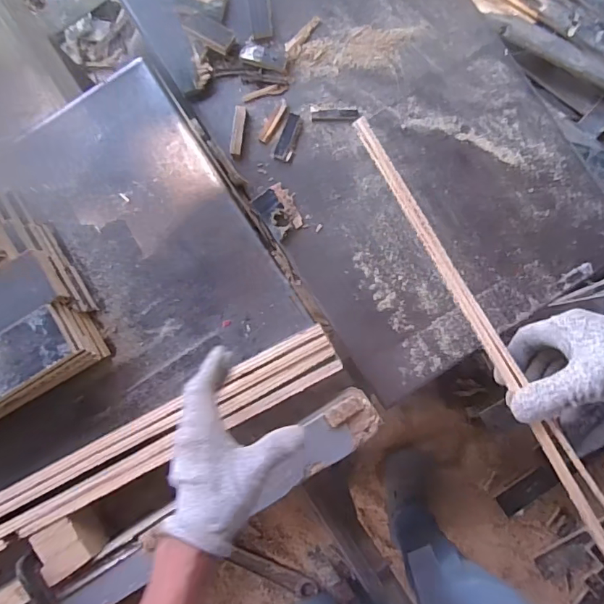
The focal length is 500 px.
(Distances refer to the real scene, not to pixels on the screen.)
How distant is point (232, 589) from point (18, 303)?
510 millimetres

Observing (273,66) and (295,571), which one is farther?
(295,571)

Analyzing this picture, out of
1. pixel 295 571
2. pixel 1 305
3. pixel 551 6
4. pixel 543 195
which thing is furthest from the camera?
pixel 551 6

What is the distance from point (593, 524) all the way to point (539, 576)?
4.079ft

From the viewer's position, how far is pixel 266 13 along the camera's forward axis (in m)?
0.650

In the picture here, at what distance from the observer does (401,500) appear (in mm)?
1323

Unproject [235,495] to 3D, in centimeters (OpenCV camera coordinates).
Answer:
(-5.7, 16.5, 42.3)

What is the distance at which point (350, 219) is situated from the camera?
64.8cm

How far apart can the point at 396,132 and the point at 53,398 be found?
585 mm

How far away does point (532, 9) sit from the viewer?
1241 mm

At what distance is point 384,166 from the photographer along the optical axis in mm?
418

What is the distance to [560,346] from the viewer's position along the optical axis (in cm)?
41.2

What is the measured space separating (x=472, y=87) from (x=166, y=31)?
1.325ft

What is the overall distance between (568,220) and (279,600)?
67.1 cm

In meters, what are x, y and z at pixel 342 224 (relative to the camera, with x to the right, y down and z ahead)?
(0.054, -0.102, 0.649)

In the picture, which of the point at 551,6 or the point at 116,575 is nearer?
the point at 116,575

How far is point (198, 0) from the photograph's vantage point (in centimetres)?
63.8

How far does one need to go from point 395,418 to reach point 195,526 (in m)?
1.012

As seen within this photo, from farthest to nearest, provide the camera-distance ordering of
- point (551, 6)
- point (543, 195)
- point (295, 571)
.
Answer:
point (551, 6)
point (295, 571)
point (543, 195)

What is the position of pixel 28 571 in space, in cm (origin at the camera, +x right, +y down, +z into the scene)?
(-32.4, 32.0, 58.8)

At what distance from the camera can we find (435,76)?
0.644 meters

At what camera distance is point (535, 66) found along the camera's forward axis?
50.16 inches

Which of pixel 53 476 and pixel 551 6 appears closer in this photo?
pixel 53 476
